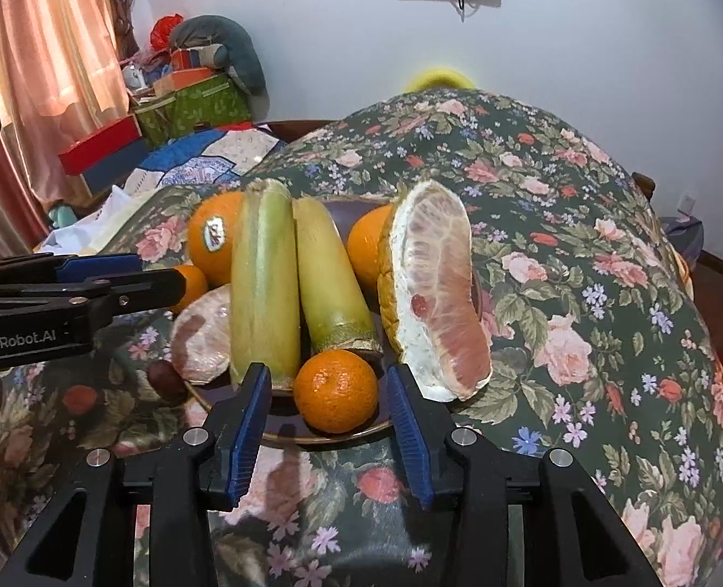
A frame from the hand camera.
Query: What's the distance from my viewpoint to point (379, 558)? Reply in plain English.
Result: 0.108 metres or so.
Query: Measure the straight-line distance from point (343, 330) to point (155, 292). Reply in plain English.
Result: They're about 0.092 metres apart.
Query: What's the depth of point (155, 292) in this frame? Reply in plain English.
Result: Roughly 0.136 metres from the viewpoint.
